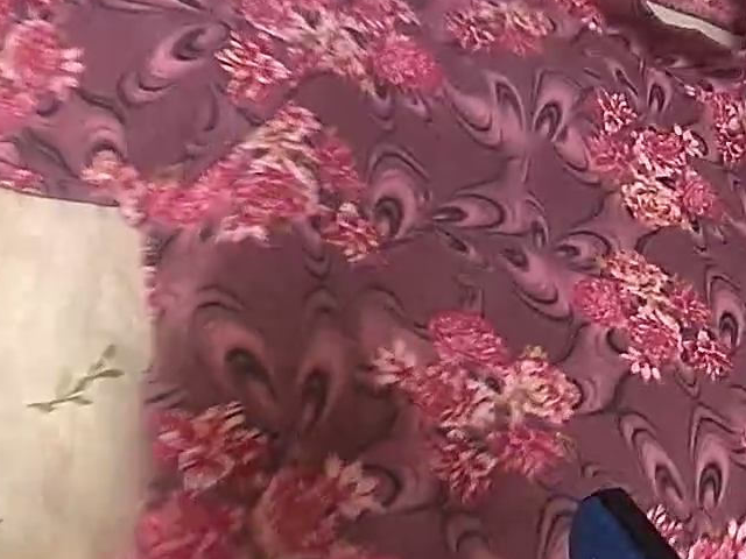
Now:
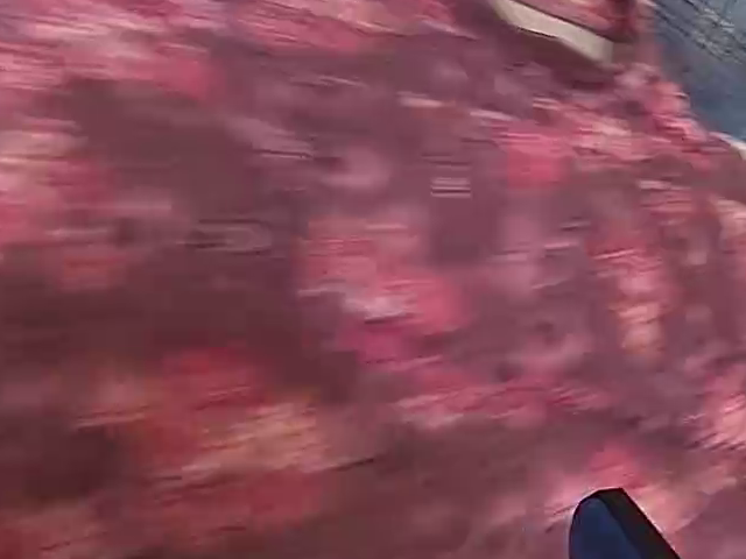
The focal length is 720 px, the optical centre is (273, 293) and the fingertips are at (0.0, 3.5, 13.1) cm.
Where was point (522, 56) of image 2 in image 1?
[666, 50]
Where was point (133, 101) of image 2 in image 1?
[365, 93]
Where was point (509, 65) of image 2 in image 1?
[657, 59]
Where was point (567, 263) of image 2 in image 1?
[729, 235]
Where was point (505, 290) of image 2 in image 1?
[683, 260]
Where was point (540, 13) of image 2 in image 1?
[673, 10]
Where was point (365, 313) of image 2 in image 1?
[576, 282]
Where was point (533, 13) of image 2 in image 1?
[667, 11]
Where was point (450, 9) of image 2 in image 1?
[599, 11]
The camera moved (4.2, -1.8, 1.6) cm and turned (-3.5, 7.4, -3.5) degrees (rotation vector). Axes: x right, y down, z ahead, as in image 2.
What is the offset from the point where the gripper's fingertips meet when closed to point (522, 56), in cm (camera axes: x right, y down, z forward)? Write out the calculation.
Match in image 1: (666, 50)
Lens distortion: too large to triangulate
Estimated depth ~ 27.0 cm
Right of the camera ~ 10.2 cm
Down from the camera ~ -9.7 cm
From the fingertips = (right, down, depth) - fingertips = (10.2, -9.7, 27.0) - (0.0, 3.5, 13.1) = (10.2, -13.2, 13.9) cm
Would closing now pinch that exact spot? no
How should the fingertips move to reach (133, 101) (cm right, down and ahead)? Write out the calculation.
Match in image 1: (365, 93)
Lens distortion: small
Without the rotation = (365, 93) rotated by (3.5, -7.4, 3.5) degrees = (286, 50)
Shift in x = 286 - 133 = 153 px
Pixels from centre = 286 - 273 = 13 px
Depth = (focal length * move right - pixels from centre * move ahead) / shift = (720 * 4.2 - 13 * 1.6) / 153 = (3024 - 20.8) / 153 = 3003.2 / 153 = 19.6 cm
Right of the camera ~ -4.0 cm
Down from the camera ~ -5.4 cm
From the fingertips = (right, down, depth) - fingertips = (-4.0, -5.4, 19.6) - (0.0, 3.5, 13.1) = (-4.0, -8.9, 6.5) cm
Would closing now pinch that exact spot? no
